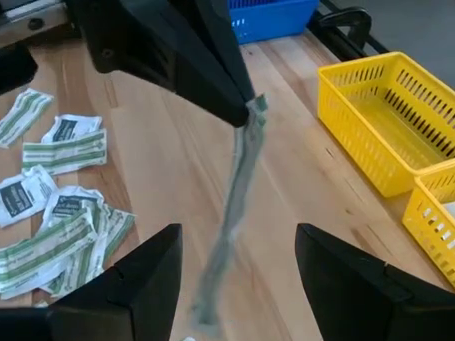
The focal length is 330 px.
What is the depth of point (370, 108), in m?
0.382
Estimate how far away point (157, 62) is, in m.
0.135
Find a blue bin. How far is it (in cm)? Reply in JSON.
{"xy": [265, 19], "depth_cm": 44.2}
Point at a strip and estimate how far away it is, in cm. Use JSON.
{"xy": [32, 103], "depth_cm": 37.9}
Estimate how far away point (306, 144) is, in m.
0.350
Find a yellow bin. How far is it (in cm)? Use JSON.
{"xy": [405, 125], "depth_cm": 36.3}
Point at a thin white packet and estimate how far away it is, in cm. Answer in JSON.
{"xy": [19, 196], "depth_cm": 29.9}
